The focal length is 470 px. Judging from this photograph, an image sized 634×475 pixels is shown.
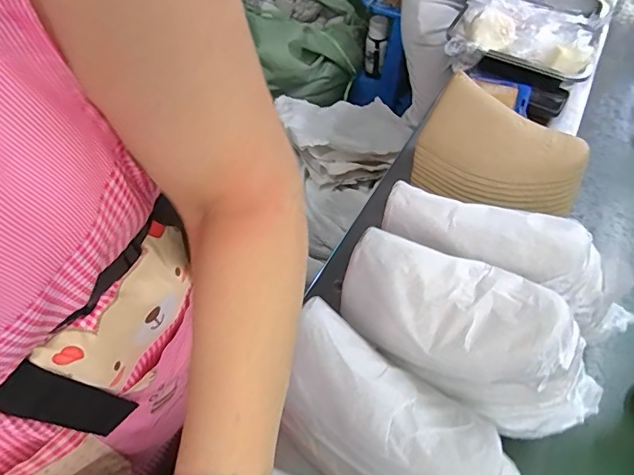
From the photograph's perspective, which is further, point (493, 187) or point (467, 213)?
point (493, 187)

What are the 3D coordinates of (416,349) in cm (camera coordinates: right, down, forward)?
(9.1, 10.2, 42.1)

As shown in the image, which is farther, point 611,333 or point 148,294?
point 611,333

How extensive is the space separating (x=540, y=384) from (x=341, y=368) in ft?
0.55

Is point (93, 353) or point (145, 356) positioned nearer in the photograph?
point (93, 353)

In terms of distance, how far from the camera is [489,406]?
0.42 m

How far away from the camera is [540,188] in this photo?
0.51m

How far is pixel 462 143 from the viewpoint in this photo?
0.52m

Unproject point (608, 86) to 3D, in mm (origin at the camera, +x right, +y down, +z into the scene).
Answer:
(573, -296, 888)

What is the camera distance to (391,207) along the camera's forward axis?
47.2cm

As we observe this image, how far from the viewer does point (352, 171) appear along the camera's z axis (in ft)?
3.42

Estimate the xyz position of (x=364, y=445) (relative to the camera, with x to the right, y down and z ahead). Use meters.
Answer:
(0.040, 0.174, 0.389)

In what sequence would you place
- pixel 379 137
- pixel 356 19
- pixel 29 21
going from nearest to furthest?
pixel 29 21 → pixel 379 137 → pixel 356 19

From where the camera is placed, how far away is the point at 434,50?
1181mm

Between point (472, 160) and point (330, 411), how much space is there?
0.31 metres

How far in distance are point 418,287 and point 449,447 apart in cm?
13.2

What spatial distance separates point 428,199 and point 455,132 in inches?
4.27

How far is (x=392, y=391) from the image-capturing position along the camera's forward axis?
0.39m

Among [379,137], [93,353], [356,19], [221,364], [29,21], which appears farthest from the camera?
[356,19]

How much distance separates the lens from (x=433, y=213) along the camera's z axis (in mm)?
454

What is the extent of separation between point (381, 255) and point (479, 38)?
57.8 cm

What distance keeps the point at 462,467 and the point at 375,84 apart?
1381 mm

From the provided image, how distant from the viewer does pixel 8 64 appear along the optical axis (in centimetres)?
15.7
